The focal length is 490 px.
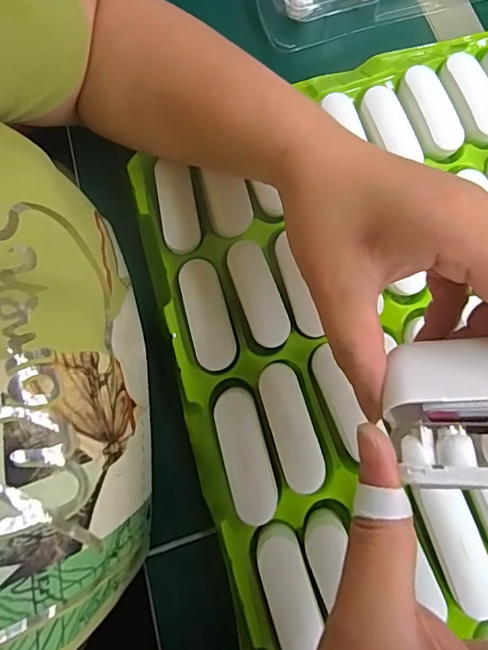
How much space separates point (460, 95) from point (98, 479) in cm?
31.5

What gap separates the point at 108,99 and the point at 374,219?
18.1cm

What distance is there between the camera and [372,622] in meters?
0.199

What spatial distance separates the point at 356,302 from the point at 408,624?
0.099 m

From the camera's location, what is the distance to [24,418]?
25.2cm

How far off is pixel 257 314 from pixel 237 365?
0.032 meters

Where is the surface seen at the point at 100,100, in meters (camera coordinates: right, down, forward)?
(-0.089, -0.141, 0.272)

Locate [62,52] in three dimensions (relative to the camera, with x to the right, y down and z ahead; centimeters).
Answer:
(-10.1, -15.2, 23.6)

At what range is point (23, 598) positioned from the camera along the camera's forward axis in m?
0.248

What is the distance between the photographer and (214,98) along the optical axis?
0.227 metres

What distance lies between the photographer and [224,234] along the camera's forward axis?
0.320 metres

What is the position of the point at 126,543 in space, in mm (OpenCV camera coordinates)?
(-57, 91, 296)

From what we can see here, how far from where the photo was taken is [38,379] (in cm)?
25.4

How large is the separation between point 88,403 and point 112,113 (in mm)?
162

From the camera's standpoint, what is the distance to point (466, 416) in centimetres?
20.2

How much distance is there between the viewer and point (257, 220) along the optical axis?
319 mm

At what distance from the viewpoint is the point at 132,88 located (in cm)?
24.7
